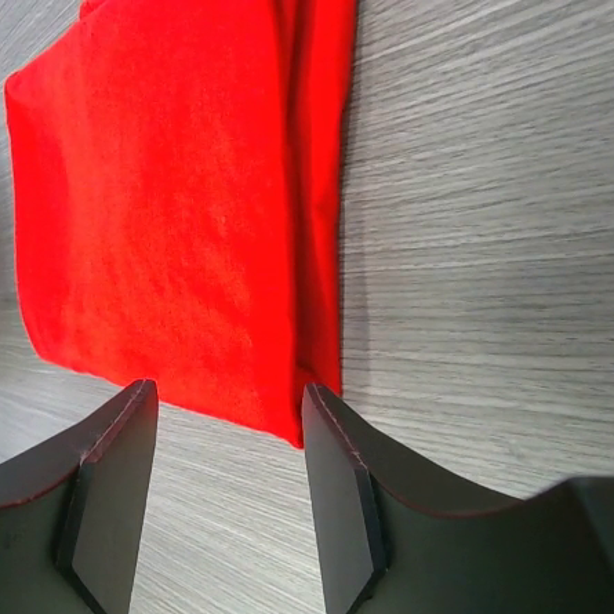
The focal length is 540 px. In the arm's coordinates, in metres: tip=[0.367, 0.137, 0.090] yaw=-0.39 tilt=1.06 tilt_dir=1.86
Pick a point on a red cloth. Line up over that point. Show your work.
Red cloth: pixel (174, 130)
Going straight down, the gripper lands at: (382, 363)
Offset right in the image ≈ -0.079 m
Offset up in the image ≈ 0.091 m
Image right, in the arm's axes = (cos(yaw), sin(yaw)) = (cos(-0.39), sin(-0.39)) = (0.925, -0.380)
Image up, in the arm's axes = (-sin(yaw), cos(yaw)) = (0.380, 0.925)
Move = offset right · image right + offset up · image up = -0.079 · (0.925, -0.380) + 0.091 · (0.380, 0.925) = (-0.038, 0.114) m
New position = tip + move = (0.367, 0.137) + (-0.038, 0.114) = (0.329, 0.251) m
Length of the move = √((-0.038)² + 0.114²) = 0.120 m
Lined up before moving (within 0.02 m)? 0.120 ≥ 0.02, so no
